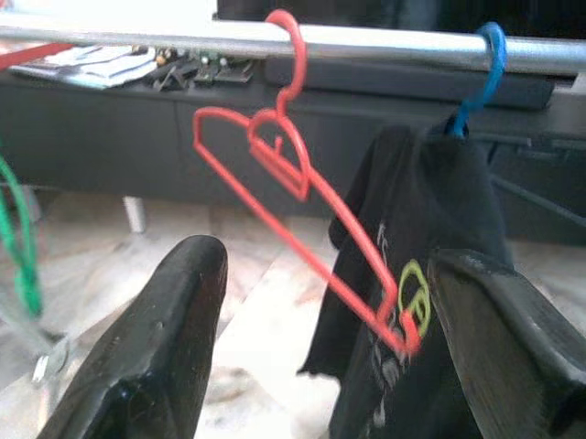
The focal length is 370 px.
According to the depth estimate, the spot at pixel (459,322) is 8.6 cm from the camera.
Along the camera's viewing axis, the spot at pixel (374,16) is 101.7 cm out.
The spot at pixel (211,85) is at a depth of 101.0 cm.
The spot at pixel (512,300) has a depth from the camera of 6.9 cm.
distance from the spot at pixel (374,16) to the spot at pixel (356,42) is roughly 87.5 cm
